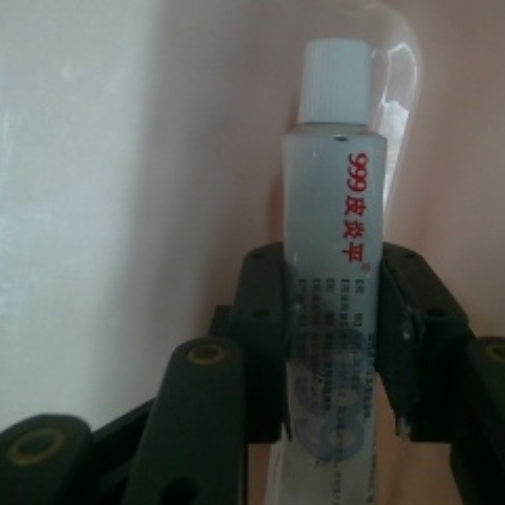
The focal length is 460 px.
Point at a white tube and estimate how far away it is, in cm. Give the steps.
Location: (335, 211)
Endpoints: (286, 270), (376, 273)
Size in pixels = sqrt((376 - 286)^2 + (273 - 270)^2) = 90 px
Physical size: about 1.8 cm
Distance from the camera = focal length * physical size / size in pixels = 460 * 1.8 / 90 = 9.2 cm
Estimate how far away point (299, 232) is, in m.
0.09
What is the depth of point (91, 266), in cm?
11.7
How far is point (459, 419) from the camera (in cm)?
7.4
